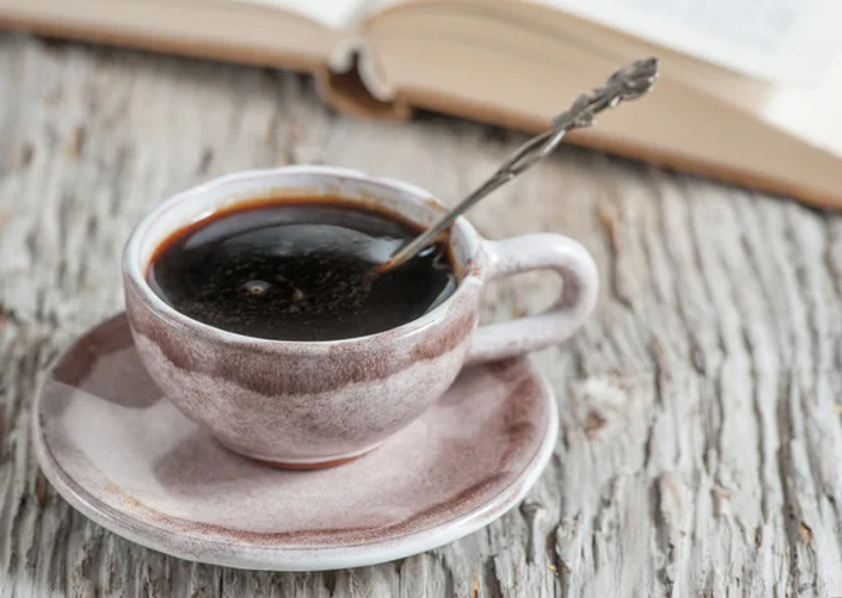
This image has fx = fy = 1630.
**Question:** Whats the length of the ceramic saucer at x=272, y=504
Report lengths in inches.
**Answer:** approximately 5.0 inches

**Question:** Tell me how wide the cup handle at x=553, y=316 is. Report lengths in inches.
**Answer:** approximately 1.3 inches

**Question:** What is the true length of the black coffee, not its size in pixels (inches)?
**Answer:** approximately 3.1 inches

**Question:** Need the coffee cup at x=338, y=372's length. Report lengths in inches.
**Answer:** approximately 4.4 inches

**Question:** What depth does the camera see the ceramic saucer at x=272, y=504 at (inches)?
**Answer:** approximately 15.9 inches

